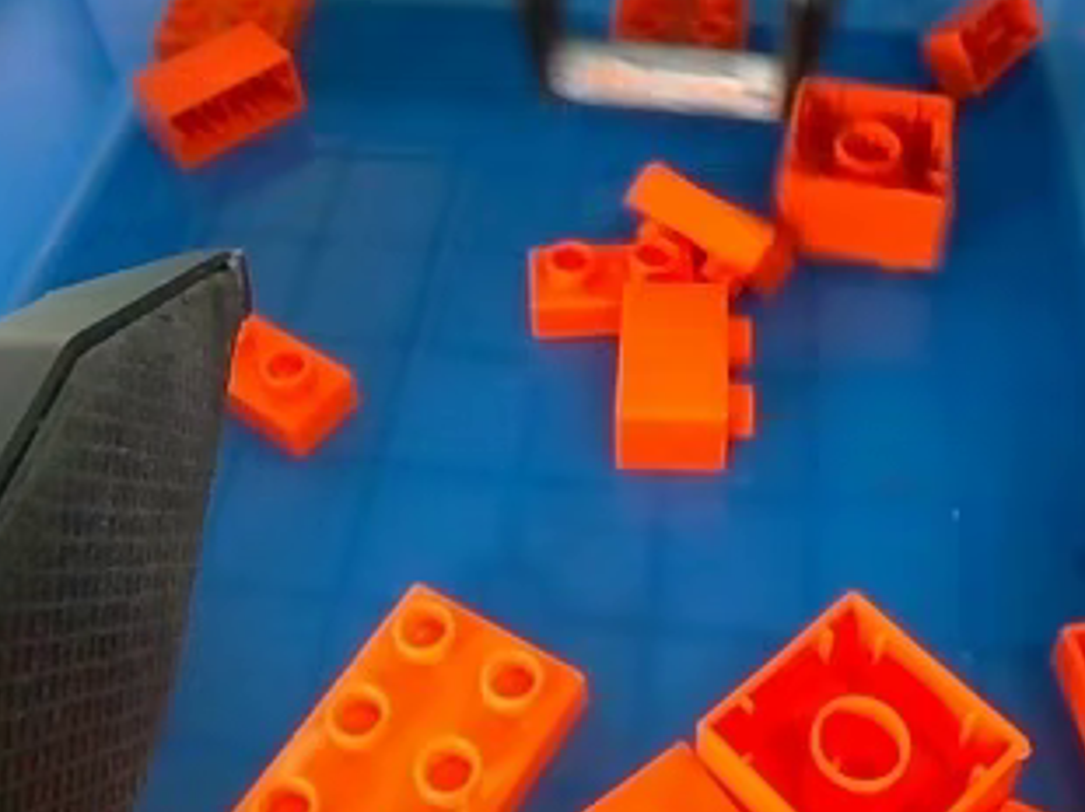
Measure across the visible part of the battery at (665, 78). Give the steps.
True size ≈ 4.7 cm
Edge pixels: (550, 70), (781, 88)
Size in pixels = √((781 - 550)² + (88 - 70)²) = 232 px
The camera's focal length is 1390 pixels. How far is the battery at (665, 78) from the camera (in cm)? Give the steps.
Distance = focal length × true size / size in pixels = 1390 × 4.7 / 232 = 28.2 cm
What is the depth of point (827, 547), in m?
0.220
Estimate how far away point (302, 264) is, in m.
0.269
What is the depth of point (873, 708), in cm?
17.6
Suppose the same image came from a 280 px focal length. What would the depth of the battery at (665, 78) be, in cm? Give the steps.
Distance = focal length × true size / size in pixels = 280 × 4.7 / 232 = 5.7 cm
